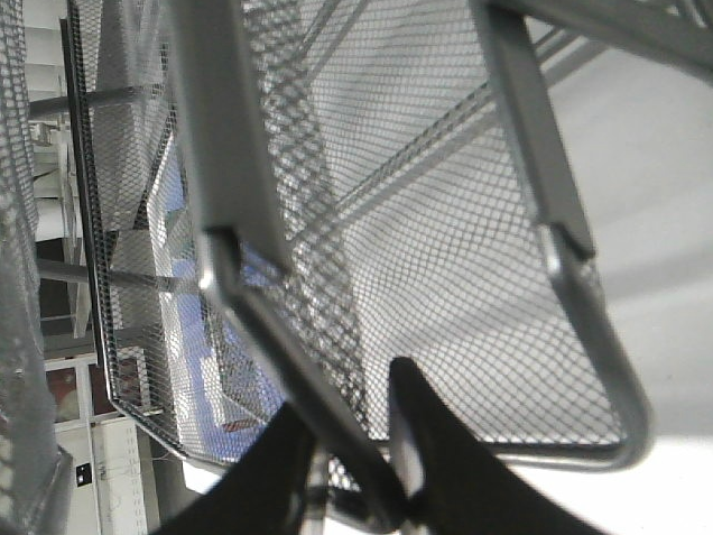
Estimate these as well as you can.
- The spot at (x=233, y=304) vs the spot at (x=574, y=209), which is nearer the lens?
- The spot at (x=233, y=304), by the look of it.
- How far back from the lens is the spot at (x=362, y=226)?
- About 28.7 cm.
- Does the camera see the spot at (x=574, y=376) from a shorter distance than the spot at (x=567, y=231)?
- No
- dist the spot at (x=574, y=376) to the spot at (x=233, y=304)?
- Around 15.5 cm.
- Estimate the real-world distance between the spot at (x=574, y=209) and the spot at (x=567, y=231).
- About 0.5 cm.
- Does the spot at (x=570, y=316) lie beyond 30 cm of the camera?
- No
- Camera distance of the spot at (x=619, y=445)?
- Somewhere near 12.3 cm.
